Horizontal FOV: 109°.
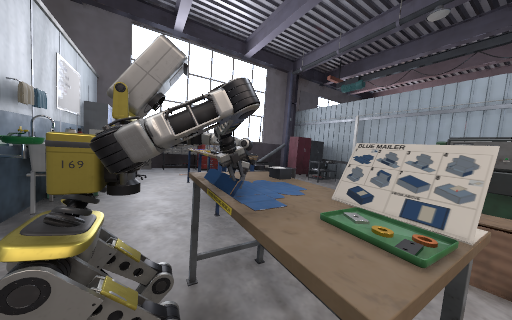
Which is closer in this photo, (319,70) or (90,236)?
(90,236)

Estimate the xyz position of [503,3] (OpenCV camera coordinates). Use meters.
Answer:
(6.466, -4.089, 4.785)

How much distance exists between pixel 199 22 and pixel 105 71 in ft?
11.361

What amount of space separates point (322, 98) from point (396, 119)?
218.92 inches

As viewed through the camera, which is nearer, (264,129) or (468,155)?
(468,155)

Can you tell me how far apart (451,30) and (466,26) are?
1.059 ft

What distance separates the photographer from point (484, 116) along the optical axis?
3993 mm

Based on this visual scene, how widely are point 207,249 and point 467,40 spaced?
8.855 m

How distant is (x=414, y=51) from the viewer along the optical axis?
654.5 cm

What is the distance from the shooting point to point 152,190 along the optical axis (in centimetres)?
362.5

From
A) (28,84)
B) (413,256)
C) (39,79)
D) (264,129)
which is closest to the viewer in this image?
(413,256)

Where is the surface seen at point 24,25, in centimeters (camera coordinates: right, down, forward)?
(-282.7, -164.3, 223.7)

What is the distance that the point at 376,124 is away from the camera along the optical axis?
5.853 meters

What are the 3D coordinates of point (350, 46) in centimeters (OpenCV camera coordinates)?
(303.3, -364.2, 587.8)

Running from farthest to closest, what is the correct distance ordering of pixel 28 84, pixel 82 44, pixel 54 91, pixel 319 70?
1. pixel 319 70
2. pixel 82 44
3. pixel 54 91
4. pixel 28 84

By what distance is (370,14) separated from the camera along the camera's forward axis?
558.9 cm

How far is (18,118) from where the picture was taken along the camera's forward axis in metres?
2.180

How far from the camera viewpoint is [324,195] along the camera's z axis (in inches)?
35.18

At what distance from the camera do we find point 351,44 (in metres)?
5.833

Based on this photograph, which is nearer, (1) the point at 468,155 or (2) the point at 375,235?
(2) the point at 375,235

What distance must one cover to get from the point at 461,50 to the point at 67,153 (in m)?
8.339

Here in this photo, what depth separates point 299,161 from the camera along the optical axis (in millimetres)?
6722

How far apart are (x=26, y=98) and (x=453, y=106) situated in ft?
25.391
